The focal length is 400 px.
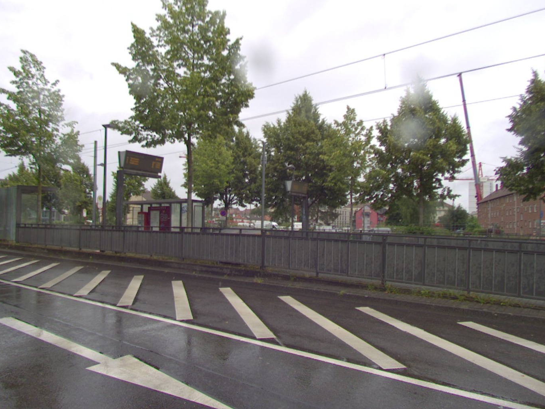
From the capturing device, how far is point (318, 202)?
39410 mm

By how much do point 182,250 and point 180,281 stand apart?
52.0 inches

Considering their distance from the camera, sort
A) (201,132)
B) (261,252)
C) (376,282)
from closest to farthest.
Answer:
(376,282) → (261,252) → (201,132)

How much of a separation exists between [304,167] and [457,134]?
36.9 feet

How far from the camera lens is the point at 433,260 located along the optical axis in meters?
7.30

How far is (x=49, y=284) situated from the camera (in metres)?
9.04

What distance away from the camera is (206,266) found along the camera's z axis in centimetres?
1028

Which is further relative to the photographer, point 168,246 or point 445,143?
point 445,143

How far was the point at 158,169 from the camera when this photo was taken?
14474mm

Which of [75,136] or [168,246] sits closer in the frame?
[168,246]

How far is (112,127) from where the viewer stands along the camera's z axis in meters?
14.0

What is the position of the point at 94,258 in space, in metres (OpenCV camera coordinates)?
(-6.15, 1.80, 13.28)

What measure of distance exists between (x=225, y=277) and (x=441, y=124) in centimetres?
2471

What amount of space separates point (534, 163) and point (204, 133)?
24695mm

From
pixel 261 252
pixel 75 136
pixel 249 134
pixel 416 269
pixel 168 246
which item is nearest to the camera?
pixel 416 269

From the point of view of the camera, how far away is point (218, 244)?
10.3 m

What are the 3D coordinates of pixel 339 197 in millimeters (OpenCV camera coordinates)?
(6077, -640, 37678)

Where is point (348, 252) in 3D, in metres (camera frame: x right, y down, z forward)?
(1.51, 0.94, 8.16)

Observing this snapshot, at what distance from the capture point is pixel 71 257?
46.8 feet

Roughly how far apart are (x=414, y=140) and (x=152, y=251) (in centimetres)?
2419

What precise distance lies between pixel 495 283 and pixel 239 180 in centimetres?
3346

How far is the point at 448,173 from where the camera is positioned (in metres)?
30.7

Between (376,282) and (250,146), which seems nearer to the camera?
(376,282)
